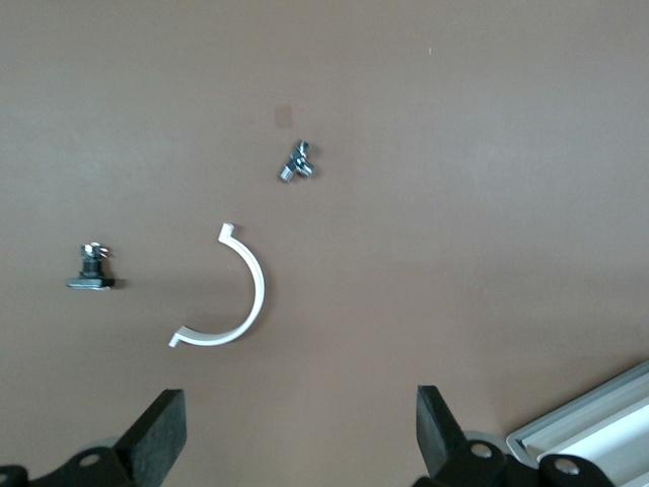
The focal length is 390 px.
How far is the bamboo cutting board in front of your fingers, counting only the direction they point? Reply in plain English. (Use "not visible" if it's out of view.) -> not visible
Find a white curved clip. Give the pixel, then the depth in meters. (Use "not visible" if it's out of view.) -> (259,289), 0.549 m
